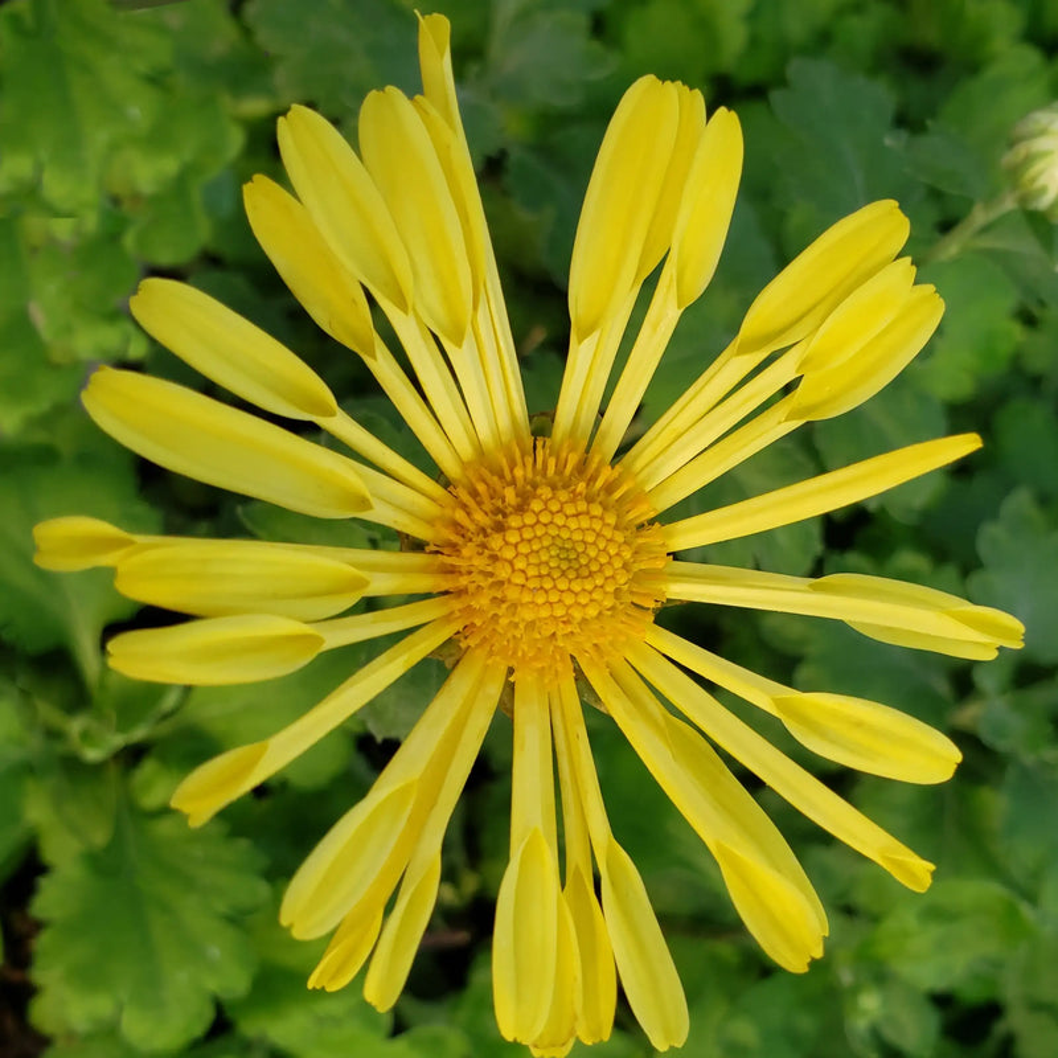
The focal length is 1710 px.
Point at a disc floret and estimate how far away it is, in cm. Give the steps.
Location: (550, 557)
Edges: (466, 478), (640, 636)
Span in pixels = sqrt((640 - 466)^2 + (636 - 478)^2) = 235 px
Real span ≈ 1.9 cm
Depth = focal length * real span / span in pixels = 1710 * 1.9 / 235 = 13.8 cm
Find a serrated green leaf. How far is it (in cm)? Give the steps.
Location: (144, 933)
Edges: (52, 1030), (234, 840)
Span in pixels = sqrt((234 - 52)^2 + (1030 - 840)^2) = 263 px
Real span ≈ 2.2 cm
Depth = focal length * real span / span in pixels = 1710 * 2.2 / 263 = 14.3 cm
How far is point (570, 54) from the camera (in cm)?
16.1
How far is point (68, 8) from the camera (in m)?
0.135
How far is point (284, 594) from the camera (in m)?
0.121
